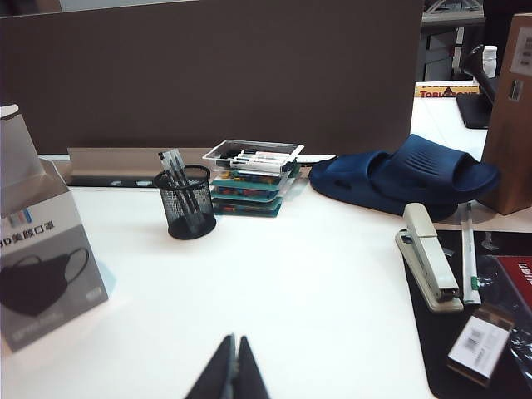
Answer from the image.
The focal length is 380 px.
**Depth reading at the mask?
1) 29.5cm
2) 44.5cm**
2) 44.5cm

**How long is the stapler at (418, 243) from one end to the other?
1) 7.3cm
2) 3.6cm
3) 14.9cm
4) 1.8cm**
3) 14.9cm

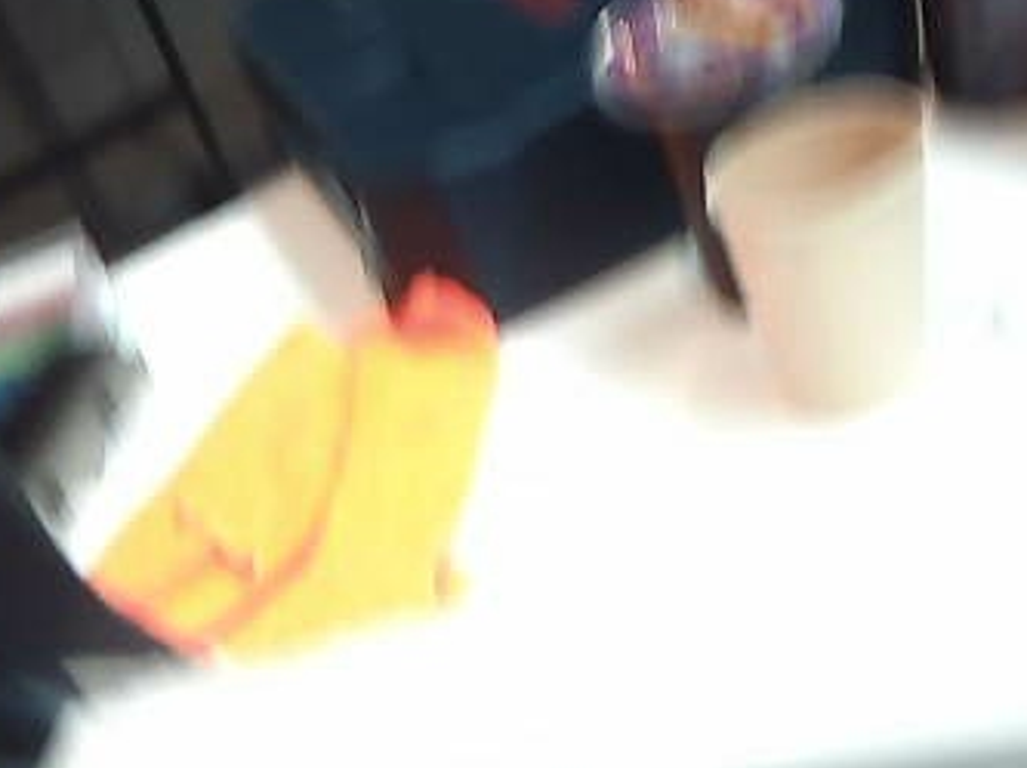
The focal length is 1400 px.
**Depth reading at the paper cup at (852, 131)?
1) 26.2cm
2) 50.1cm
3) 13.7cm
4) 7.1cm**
2) 50.1cm

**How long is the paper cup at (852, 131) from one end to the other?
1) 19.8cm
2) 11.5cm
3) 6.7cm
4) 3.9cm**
2) 11.5cm

